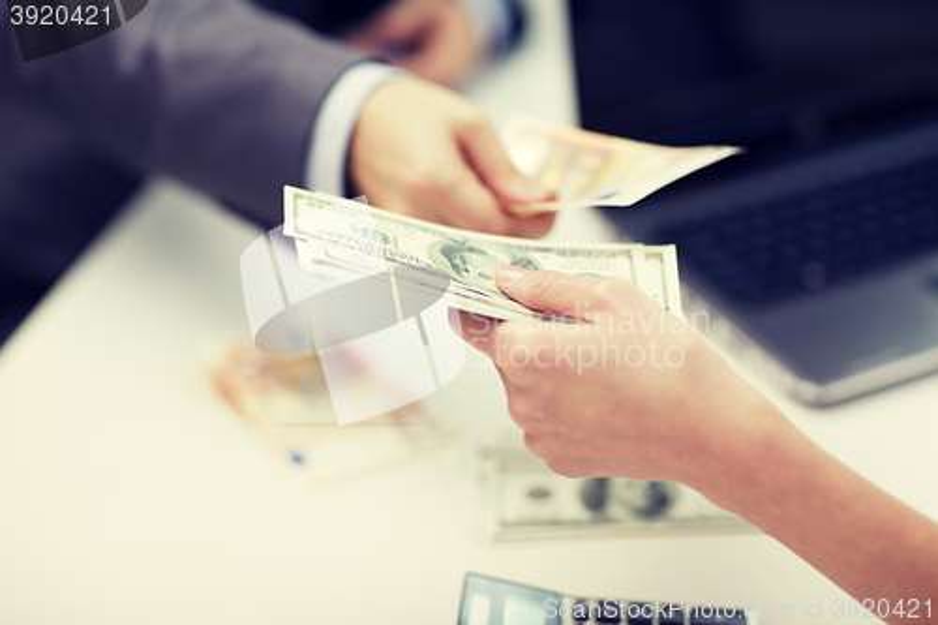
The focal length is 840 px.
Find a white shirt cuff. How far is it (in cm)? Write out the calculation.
Location: (342, 124)
Edge pixels: (312, 188), (370, 62)
Span in pixels = √((370 − 312)² + (188 − 62)²) = 139 px
Real span ≈ 6.5 cm
Depth = focal length × real span ÷ span in pixels = 840 × 6.5 ÷ 139 = 39.3 cm
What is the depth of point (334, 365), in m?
0.392
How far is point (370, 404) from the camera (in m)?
0.374
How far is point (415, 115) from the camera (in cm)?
38.1
